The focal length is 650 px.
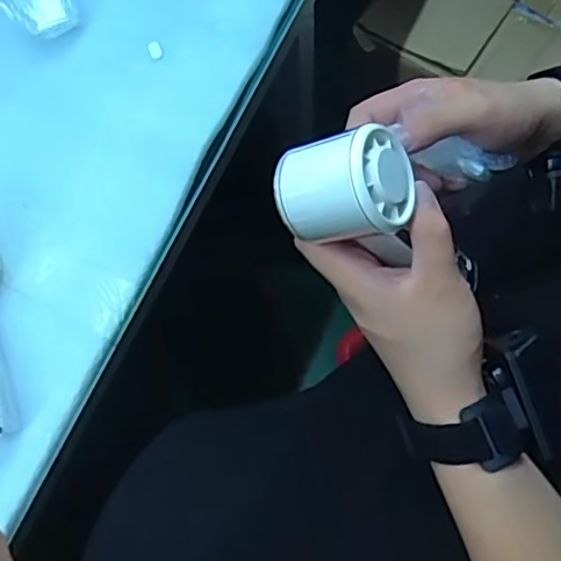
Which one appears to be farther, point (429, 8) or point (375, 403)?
point (429, 8)

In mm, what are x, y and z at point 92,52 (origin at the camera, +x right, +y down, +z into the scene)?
(-158, -190, 514)

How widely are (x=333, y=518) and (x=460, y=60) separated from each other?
63.6 centimetres

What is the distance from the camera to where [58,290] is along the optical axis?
48.7cm

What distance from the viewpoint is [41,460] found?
18.07 inches

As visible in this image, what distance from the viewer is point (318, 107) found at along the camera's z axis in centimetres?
94.4

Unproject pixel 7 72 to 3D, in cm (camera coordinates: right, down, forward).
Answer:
(-23.0, -17.4, 51.7)

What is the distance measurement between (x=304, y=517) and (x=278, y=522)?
26mm

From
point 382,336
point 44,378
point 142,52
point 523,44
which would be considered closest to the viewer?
point 382,336

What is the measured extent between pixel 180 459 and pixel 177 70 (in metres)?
0.362

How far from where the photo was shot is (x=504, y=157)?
0.424 metres

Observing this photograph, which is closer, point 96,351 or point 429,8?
point 96,351

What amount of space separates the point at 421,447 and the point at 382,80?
2.259 ft

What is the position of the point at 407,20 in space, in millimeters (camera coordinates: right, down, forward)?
(191, -390, 932)

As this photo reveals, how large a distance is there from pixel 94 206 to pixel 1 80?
142mm

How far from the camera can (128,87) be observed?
0.511 m

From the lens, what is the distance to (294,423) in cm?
66.4

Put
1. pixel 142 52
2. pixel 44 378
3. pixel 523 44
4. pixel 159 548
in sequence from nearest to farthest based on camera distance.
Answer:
pixel 44 378
pixel 142 52
pixel 159 548
pixel 523 44

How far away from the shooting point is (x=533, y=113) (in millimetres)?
402

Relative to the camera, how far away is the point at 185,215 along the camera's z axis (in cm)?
49.8

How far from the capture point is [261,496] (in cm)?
66.2

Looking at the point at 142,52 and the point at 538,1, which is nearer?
the point at 142,52

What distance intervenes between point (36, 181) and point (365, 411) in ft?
1.243
